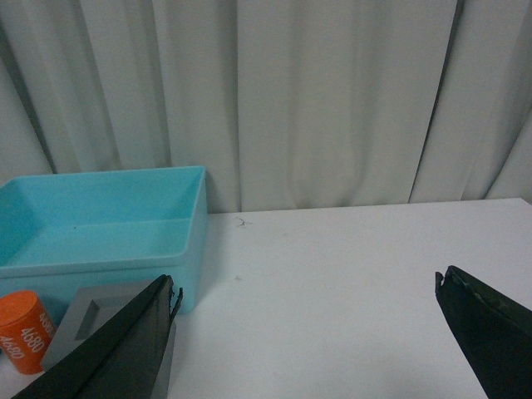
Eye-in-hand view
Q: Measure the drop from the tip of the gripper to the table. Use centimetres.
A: 27.2
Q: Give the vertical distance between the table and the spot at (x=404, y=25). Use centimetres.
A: 31.2
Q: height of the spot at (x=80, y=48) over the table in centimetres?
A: 28.9
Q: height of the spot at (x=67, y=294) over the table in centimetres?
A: 5.6
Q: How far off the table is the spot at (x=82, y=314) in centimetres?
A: 8.3
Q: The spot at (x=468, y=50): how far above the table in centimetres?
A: 27.9
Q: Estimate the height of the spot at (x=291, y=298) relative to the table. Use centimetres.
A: 0.0
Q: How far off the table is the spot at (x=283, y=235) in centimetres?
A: 0.0
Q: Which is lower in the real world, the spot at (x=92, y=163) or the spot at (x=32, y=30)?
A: spot at (x=92, y=163)
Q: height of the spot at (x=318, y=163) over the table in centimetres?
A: 9.5
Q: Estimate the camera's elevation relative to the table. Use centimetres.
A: 34.4
